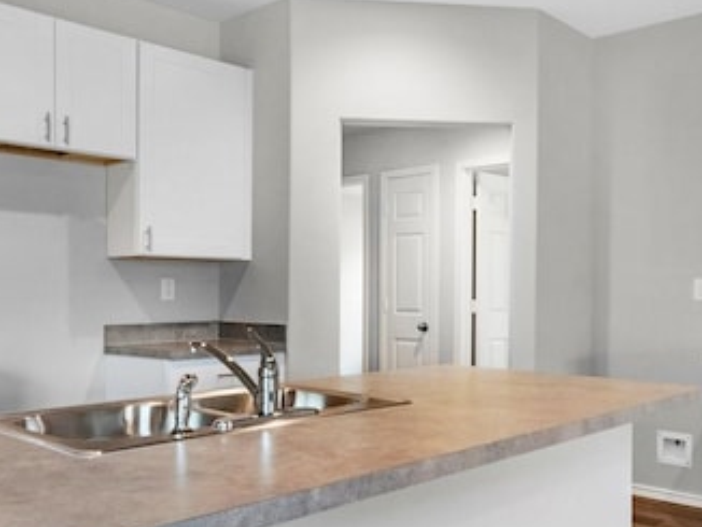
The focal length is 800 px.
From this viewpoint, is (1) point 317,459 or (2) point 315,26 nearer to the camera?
(1) point 317,459

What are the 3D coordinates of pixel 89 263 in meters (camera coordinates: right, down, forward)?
(-1.25, 0.00, 4.12)

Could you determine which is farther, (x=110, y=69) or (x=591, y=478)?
(x=110, y=69)

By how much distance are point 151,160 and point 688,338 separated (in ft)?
9.45

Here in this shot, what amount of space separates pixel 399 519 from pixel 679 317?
3.02 meters

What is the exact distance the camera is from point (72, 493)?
3.79ft

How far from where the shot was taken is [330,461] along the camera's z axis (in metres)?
1.31

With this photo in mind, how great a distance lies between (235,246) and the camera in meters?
4.27

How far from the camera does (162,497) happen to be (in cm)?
112

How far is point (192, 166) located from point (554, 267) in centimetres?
193

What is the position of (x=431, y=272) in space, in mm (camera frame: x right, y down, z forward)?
(600, 65, 5794)

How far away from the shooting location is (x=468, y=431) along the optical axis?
1542mm

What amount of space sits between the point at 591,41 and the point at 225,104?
2105 millimetres

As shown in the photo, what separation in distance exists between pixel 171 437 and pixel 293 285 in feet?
8.25

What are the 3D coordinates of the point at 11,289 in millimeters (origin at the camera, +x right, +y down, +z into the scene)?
(-1509, 121, 3861)

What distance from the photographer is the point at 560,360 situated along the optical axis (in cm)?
422

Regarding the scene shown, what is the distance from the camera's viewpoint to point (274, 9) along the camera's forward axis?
424 centimetres

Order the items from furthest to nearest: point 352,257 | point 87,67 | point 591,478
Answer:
1. point 352,257
2. point 87,67
3. point 591,478

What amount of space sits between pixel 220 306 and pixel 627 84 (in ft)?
8.56

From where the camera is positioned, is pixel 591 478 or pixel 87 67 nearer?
pixel 591 478

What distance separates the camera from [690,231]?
13.4 feet

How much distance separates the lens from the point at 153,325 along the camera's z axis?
4313 mm

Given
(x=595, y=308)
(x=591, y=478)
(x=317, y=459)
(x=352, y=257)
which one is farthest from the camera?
(x=352, y=257)
